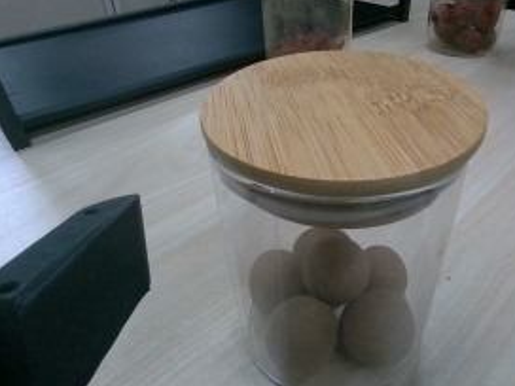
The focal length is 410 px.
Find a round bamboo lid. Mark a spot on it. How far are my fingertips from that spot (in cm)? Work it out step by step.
Where the fingertips would meet: pixel (341, 205), depth ≈ 11.4 cm
Round bamboo lid: pixel (343, 123), depth ≈ 9.1 cm
Ahead = object depth − fingertip depth = 9.1 − 11.4 = -2.3 cm
Right of the fingertips ≈ -0.1 cm
Down from the fingertips ≈ -1.9 cm
Straight-line distance = √(ahead² + right² + down²) = √((-2.3)² + (-0.1)² + (-1.9)²) = 3.0 cm
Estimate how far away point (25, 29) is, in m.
1.392
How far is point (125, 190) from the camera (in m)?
0.215
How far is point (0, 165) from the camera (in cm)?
23.5
